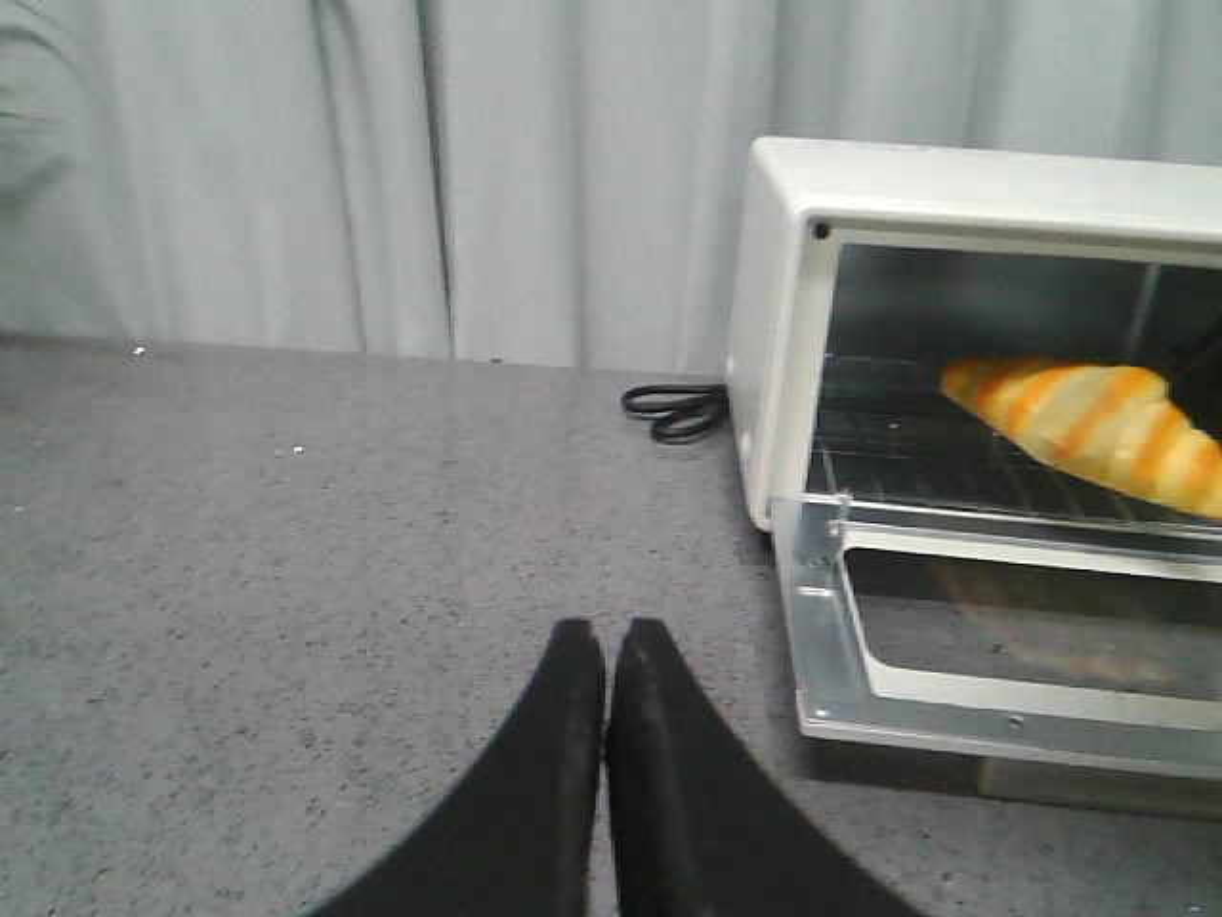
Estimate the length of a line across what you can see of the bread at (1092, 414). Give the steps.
Physical span ≈ 5.6 cm
Edge pixels: (1073, 472), (1109, 365)
Apparent span = √((1109 - 1073)² + (472 - 365)²) = 113 px
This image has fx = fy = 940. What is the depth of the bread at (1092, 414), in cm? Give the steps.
Distance from the camera = focal length · physical span / apparent span = 940 · 5.6 / 113 = 46.6 cm
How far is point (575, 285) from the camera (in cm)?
74.3
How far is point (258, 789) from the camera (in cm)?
36.4
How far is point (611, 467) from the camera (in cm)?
61.2
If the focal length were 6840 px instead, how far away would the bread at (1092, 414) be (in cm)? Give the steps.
Distance from the camera = focal length · physical span / apparent span = 6840 · 5.6 / 113 = 339.0 cm
